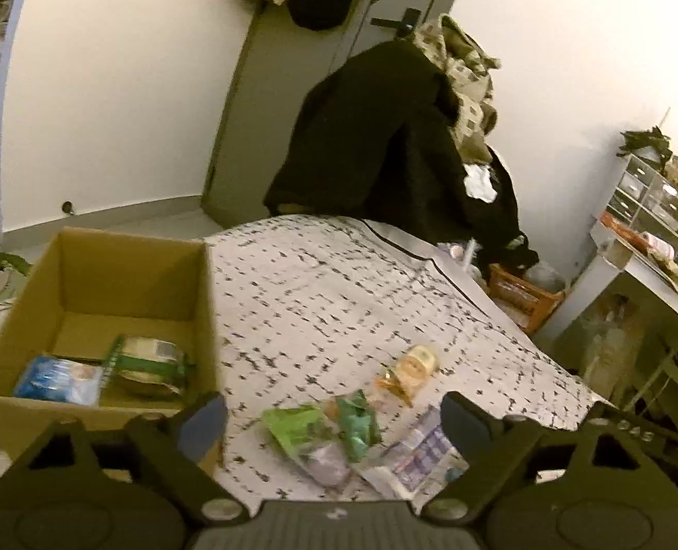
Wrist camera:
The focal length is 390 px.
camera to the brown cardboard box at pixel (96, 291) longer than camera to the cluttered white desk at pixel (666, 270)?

Nope

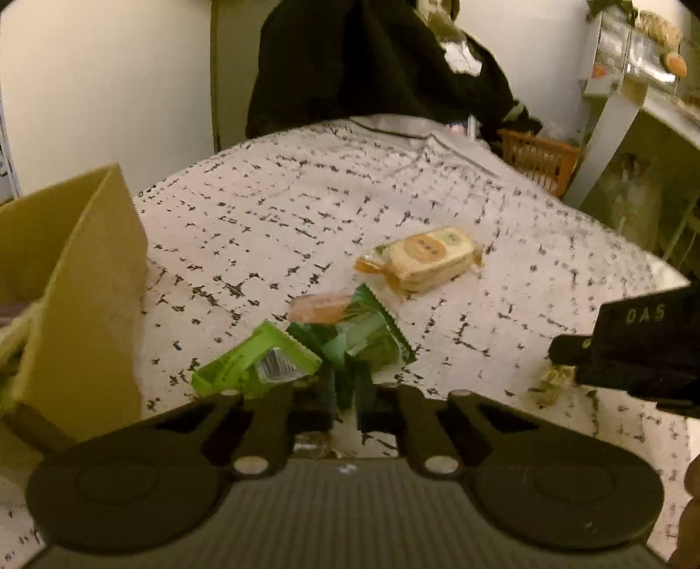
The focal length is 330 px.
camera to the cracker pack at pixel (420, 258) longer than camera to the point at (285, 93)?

Nope

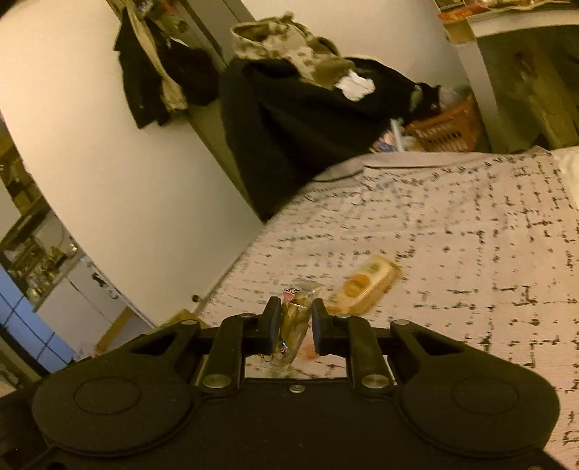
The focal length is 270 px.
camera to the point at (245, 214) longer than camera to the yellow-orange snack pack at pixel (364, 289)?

Yep

